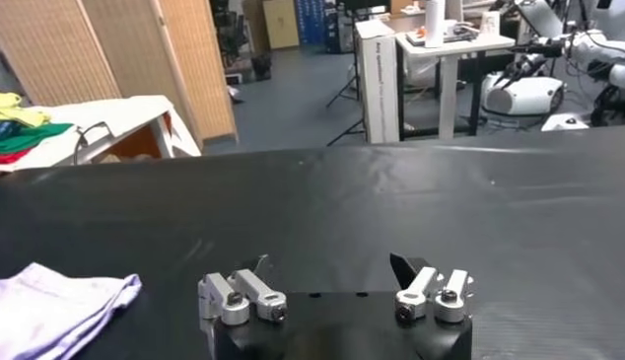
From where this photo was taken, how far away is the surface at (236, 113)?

It's about 3597 mm away.

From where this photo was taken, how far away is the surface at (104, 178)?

It's about 609 mm away.

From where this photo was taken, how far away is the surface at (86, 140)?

It's about 858 mm away.

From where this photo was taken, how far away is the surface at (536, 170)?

It's about 423 mm away.

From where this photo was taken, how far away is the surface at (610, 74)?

It's about 1431 mm away.

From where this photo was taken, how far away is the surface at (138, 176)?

It's about 595 mm away.

